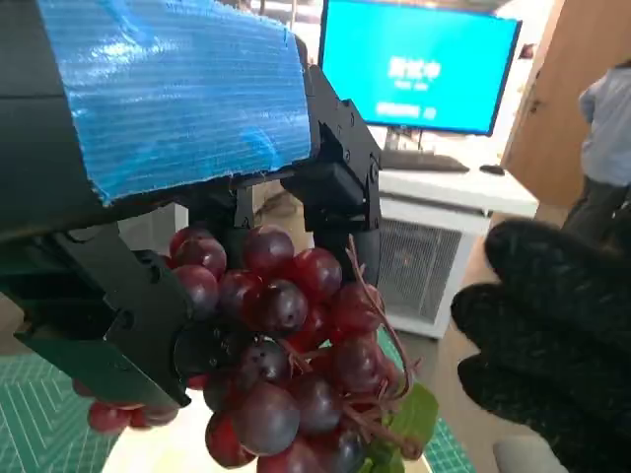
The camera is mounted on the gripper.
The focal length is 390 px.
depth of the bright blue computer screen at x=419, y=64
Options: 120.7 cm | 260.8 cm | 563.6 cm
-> 120.7 cm
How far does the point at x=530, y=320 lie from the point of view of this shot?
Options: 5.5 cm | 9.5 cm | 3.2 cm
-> 9.5 cm
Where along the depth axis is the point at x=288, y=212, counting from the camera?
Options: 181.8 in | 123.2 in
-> 123.2 in
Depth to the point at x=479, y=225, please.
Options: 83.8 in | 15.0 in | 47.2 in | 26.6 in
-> 47.2 in
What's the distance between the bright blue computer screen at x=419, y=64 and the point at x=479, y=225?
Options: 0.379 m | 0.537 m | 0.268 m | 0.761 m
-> 0.537 m
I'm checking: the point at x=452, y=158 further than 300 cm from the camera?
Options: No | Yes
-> No
